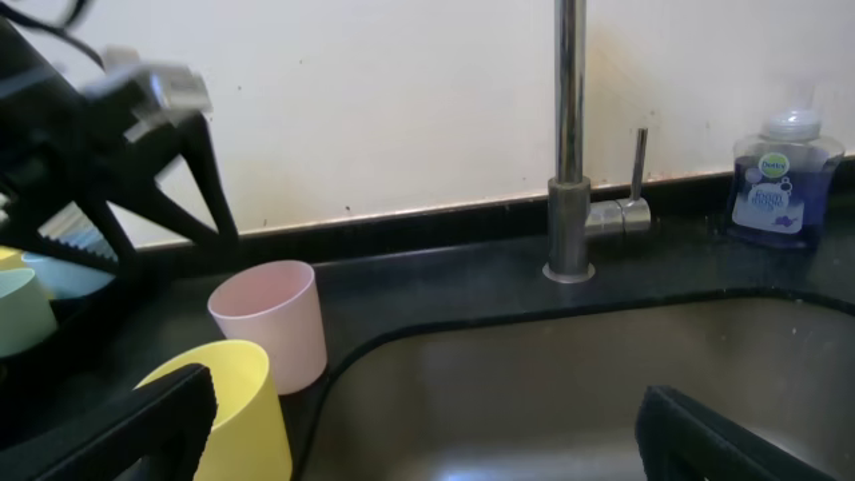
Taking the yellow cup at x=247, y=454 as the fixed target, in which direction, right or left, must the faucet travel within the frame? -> Left
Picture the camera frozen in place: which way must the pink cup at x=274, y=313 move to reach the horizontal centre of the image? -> Right
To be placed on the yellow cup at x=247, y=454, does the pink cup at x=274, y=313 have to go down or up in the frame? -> Down
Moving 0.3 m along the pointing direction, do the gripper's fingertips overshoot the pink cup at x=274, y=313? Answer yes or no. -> Yes
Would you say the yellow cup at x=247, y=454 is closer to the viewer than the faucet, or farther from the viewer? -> Closer
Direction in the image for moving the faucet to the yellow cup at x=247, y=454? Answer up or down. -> Down
